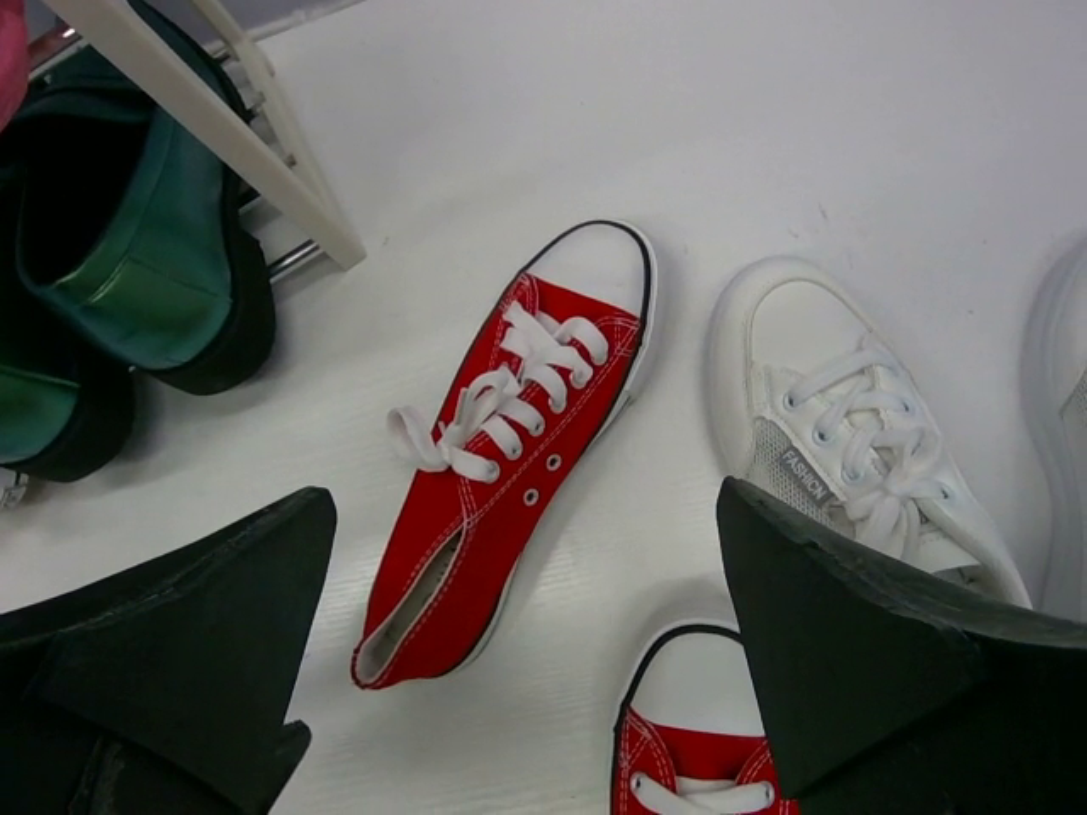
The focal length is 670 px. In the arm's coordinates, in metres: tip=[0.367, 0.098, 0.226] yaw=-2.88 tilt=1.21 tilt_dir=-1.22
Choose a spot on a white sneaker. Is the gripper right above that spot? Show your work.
White sneaker: at (824, 423)
Going straight down, the gripper lands at: (633, 574)
Gap right in the picture ~ 0.087 m
Gap up in the picture ~ 0.052 m
Picture right, in the arm's axes = (cos(yaw), sin(yaw)) = (cos(-2.88), sin(-2.88)) = (-0.966, -0.259)
Picture up, in the arm's axes = (-sin(yaw), cos(yaw)) = (0.259, -0.966)
Move = gap right * picture right + gap up * picture up = 0.087 * (-0.966, -0.259) + 0.052 * (0.259, -0.966) = (-0.071, -0.073) m
Target = tip + move = (0.367, 0.098) + (-0.071, -0.073) = (0.296, 0.025) m
Length of the move = sqrt((-0.071)**2 + (-0.073)**2) = 0.102 m
Lined up (within 0.02 m)? 0.102 >= 0.02, so no
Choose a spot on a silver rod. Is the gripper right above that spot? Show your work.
Silver rod: at (303, 253)
Going straight down, the gripper lands at: (633, 574)
Gap right in the picture ~ -0.181 m
Gap up in the picture ~ 0.187 m
Picture right, in the arm's axes = (cos(yaw), sin(yaw)) = (cos(-2.88), sin(-2.88)) = (-0.966, -0.259)
Picture up, in the arm's axes = (-sin(yaw), cos(yaw)) = (0.259, -0.966)
Move = gap right * picture right + gap up * picture up = -0.181 * (-0.966, -0.259) + 0.187 * (0.259, -0.966) = (0.223, -0.134) m
Target = tip + move = (0.367, 0.098) + (0.223, -0.134) = (0.590, -0.036) m
Length of the move = sqrt(0.223**2 + (-0.134)**2) = 0.260 m
Lined up (within 0.02 m)? 0.260 >= 0.02, so no
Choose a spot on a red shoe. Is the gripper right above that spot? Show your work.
Red shoe: at (552, 365)
Going straight down, the gripper lands at: (633, 574)
Gap right in the picture ~ -0.025 m
Gap up in the picture ~ 0.088 m
Picture right, in the arm's axes = (cos(yaw), sin(yaw)) = (cos(-2.88), sin(-2.88)) = (-0.966, -0.259)
Picture up, in the arm's axes = (-sin(yaw), cos(yaw)) = (0.259, -0.966)
Move = gap right * picture right + gap up * picture up = -0.025 * (-0.966, -0.259) + 0.088 * (0.259, -0.966) = (0.047, -0.079) m
Target = tip + move = (0.367, 0.098) + (0.047, -0.079) = (0.414, 0.019) m
Length of the move = sqrt(0.047**2 + (-0.079)**2) = 0.092 m
Lined up (within 0.02 m)? 0.092 >= 0.02, so no
